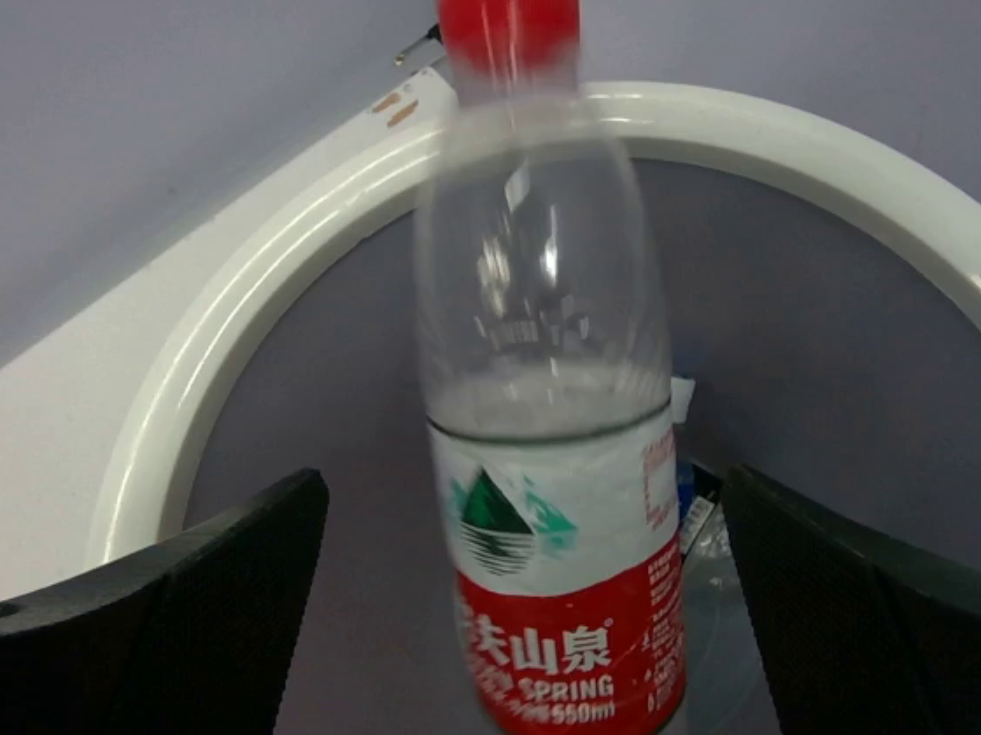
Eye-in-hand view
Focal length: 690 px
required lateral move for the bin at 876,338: right
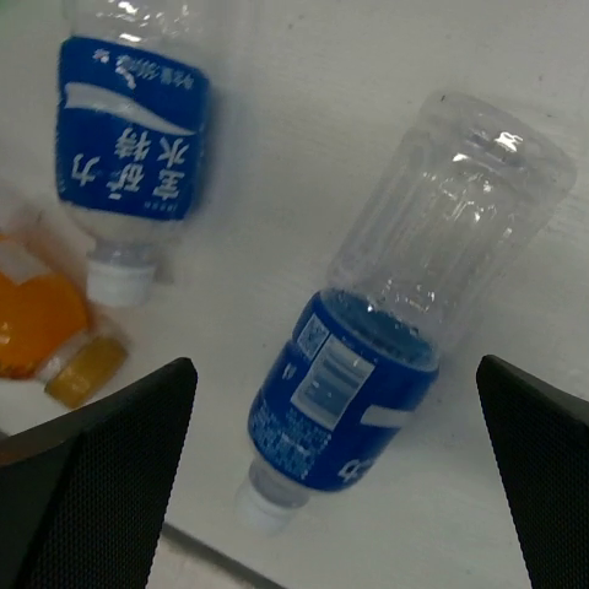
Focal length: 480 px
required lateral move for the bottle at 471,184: right
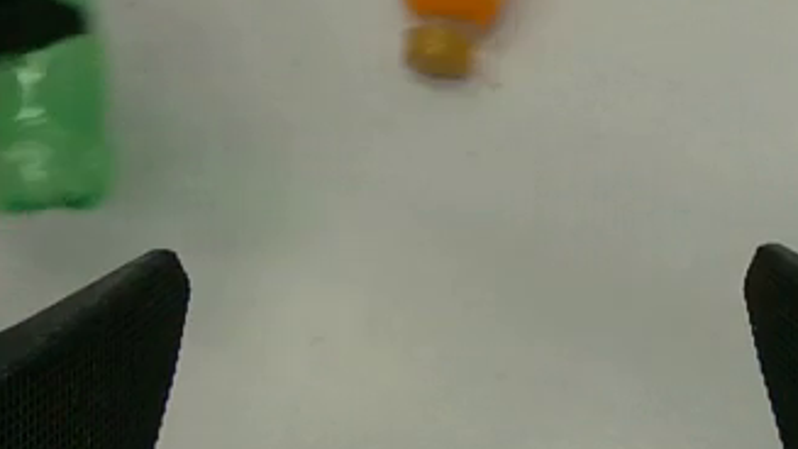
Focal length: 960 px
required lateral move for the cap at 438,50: left
